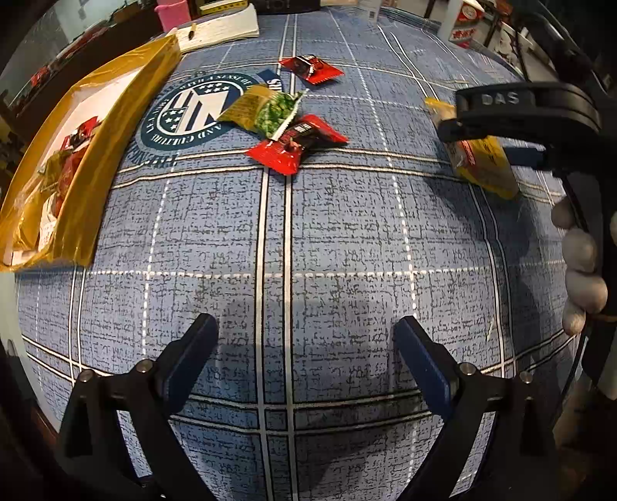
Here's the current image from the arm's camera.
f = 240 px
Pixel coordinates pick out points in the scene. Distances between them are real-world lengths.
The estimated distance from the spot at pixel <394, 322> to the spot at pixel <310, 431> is 7.3 centimetres.
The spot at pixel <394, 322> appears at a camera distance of 11.6 centimetres.
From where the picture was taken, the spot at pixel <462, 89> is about 8.4 centimetres away.
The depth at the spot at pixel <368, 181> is 14.3 centimetres.
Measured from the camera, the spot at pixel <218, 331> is 10.9 centimetres away.
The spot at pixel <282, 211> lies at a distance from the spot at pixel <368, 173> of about 6.2 centimetres.
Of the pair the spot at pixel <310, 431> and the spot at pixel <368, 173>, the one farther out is the spot at pixel <368, 173>.
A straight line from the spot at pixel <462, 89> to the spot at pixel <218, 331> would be 18.3 centimetres long.
